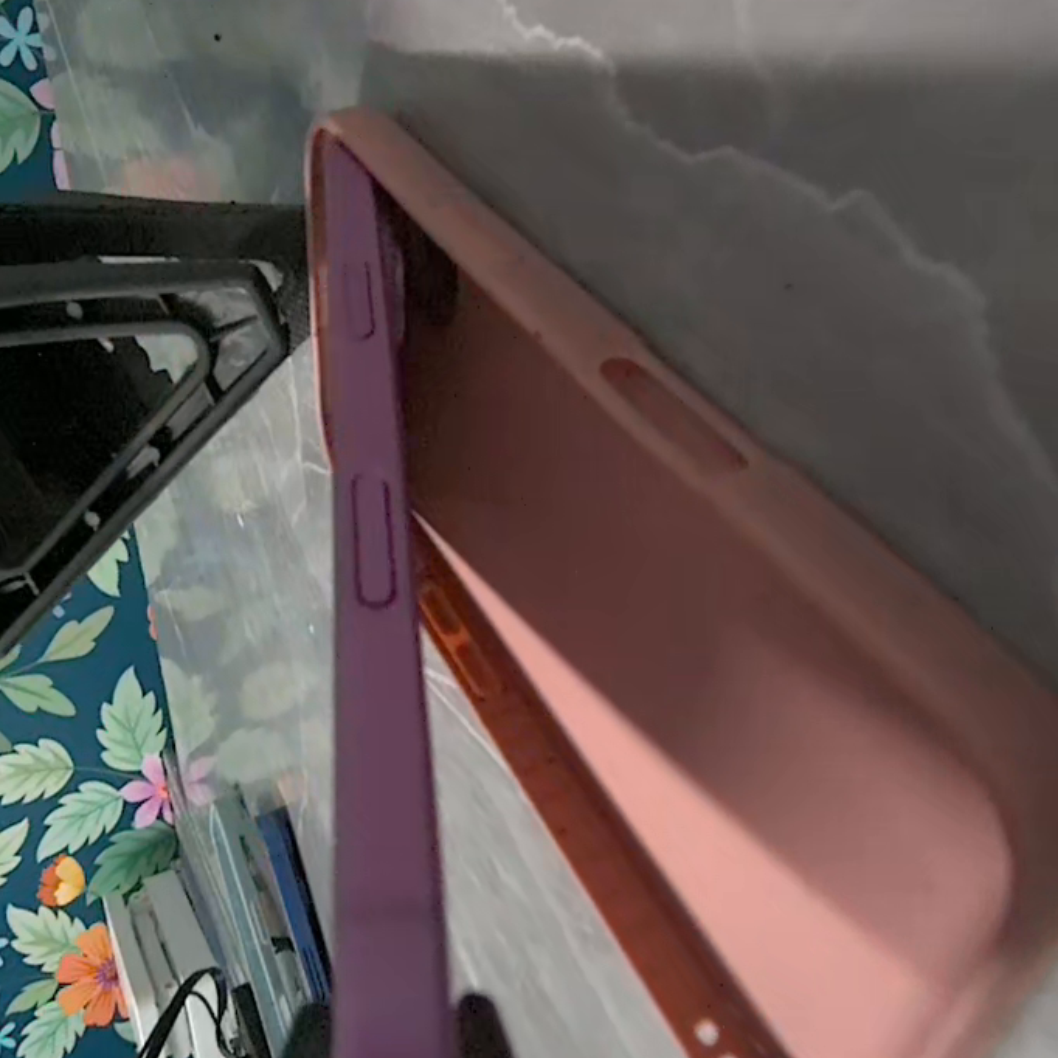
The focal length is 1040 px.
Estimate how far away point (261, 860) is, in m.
0.43
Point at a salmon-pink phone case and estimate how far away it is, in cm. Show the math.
Position in the image: (810, 779)
Edge pixels: (432, 159), (984, 1057)
Apparent size = √((984 - 432)² + (1057 - 159)²) = 1054 px
Actual size ≈ 11.6 cm
Depth = focal length × actual size / apparent size = 1040 × 11.6 / 1054 = 11.4 cm
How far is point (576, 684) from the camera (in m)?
0.14
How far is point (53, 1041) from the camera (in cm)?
81.0
